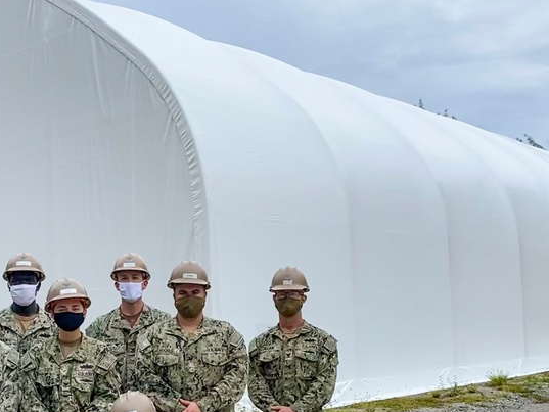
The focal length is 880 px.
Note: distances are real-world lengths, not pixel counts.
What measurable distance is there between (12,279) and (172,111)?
14.9ft

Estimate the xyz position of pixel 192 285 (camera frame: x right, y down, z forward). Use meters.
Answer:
(-0.46, 0.45, 4.91)

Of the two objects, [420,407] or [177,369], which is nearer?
[177,369]

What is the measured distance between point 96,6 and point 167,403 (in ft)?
25.6

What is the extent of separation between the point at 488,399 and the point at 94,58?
695 cm

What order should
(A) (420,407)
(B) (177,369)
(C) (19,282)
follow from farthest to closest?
(A) (420,407) > (C) (19,282) > (B) (177,369)

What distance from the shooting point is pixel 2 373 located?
14.3ft

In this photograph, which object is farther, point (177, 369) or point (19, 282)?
point (19, 282)

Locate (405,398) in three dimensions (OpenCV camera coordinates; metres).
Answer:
(1.77, 2.60, 11.90)

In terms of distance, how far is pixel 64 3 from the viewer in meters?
11.2

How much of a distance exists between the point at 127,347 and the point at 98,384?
1004 mm

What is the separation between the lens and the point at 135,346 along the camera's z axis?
17.8 ft

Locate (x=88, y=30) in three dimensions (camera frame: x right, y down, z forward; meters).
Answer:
(-2.31, -2.17, 10.94)

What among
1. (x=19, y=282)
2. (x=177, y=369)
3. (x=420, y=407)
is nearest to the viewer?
(x=177, y=369)

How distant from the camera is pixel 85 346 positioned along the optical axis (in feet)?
14.8

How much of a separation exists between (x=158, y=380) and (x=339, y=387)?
21.8 feet

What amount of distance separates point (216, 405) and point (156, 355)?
1.44 ft

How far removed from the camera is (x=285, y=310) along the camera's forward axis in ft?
16.5

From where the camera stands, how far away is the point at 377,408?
11075 millimetres

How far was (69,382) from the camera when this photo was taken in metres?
4.40

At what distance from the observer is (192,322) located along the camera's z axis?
196 inches

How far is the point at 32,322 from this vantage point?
18.8ft
